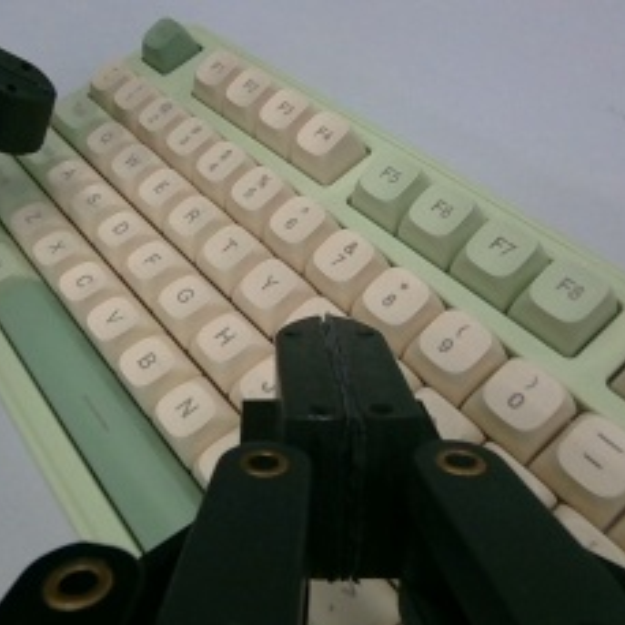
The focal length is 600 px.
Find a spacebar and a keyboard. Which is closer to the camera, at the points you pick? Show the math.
Spacebar: at (151, 487), depth ≈ 13.8 cm
Keyboard: at (214, 211), depth ≈ 18.0 cm
Compare the depths: 13.8 < 18.0
Closer: spacebar
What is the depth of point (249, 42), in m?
0.289
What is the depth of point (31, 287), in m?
0.181
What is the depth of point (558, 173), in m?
0.207
